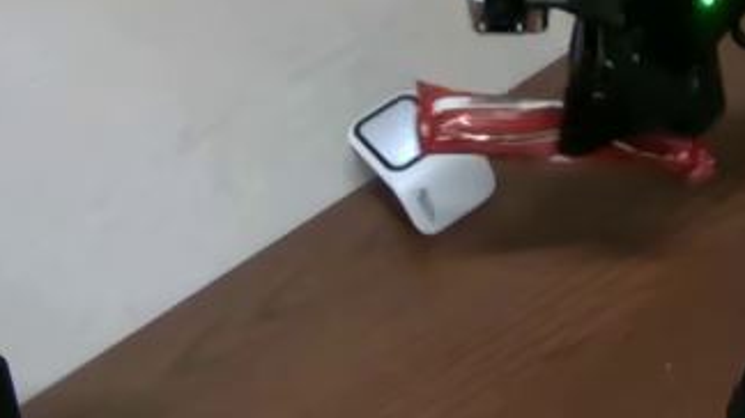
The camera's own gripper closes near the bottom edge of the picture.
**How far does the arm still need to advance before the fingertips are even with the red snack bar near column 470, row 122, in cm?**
34.6 centimeters

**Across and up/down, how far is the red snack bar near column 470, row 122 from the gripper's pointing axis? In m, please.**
0.064 meters to the right, 0.124 meters down

